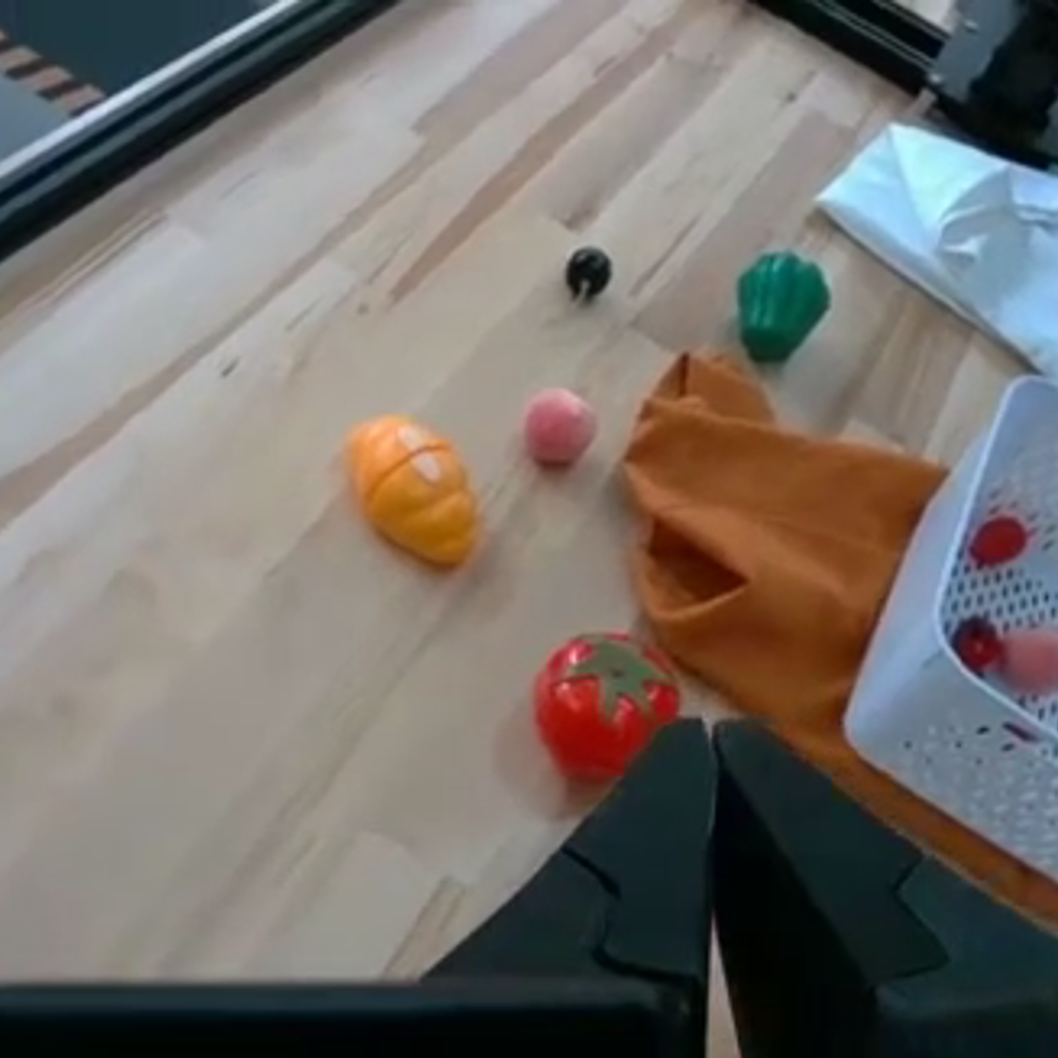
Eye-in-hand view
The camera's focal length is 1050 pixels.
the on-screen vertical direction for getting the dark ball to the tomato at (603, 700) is down
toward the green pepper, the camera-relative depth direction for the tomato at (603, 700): farther
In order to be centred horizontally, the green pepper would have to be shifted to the left.
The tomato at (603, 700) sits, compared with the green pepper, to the left in the photo.
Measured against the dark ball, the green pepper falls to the right in the image.
